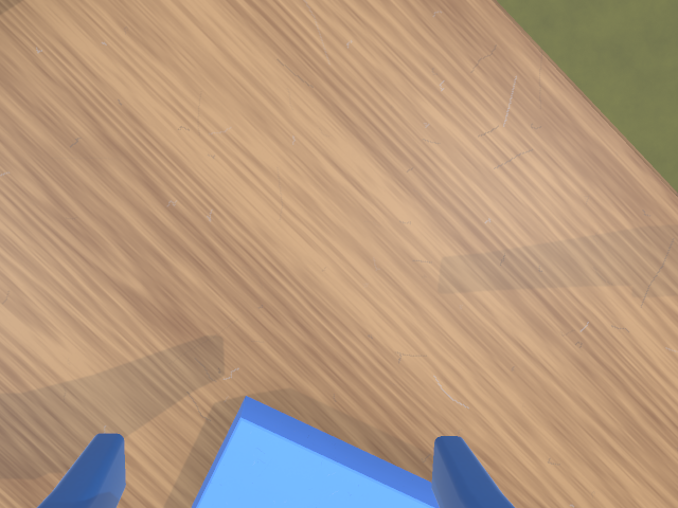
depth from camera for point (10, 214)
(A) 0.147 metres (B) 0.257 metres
(B) 0.257 metres
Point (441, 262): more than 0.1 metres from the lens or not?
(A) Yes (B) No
(A) Yes
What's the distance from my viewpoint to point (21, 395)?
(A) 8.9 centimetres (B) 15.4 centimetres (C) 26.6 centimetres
(C) 26.6 centimetres
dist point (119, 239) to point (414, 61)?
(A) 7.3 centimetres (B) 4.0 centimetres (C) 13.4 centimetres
(C) 13.4 centimetres
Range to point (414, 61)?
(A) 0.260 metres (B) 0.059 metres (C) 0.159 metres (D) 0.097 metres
(A) 0.260 metres
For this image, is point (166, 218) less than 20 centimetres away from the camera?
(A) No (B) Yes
(A) No
